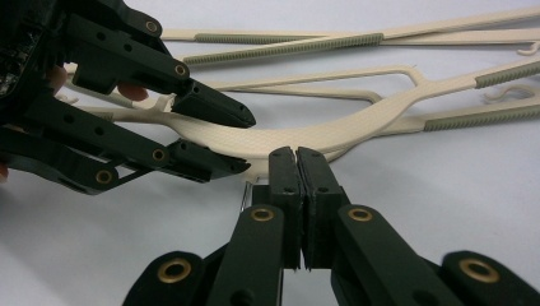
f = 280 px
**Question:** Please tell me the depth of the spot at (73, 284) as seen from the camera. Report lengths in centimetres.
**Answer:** 14.8 centimetres

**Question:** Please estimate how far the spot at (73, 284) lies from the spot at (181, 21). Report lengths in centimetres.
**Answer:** 21.9 centimetres

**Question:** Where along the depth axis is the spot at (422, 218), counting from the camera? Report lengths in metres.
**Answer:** 0.143 metres

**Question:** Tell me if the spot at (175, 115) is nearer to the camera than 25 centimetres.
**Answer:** yes

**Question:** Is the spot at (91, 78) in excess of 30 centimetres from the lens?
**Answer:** no

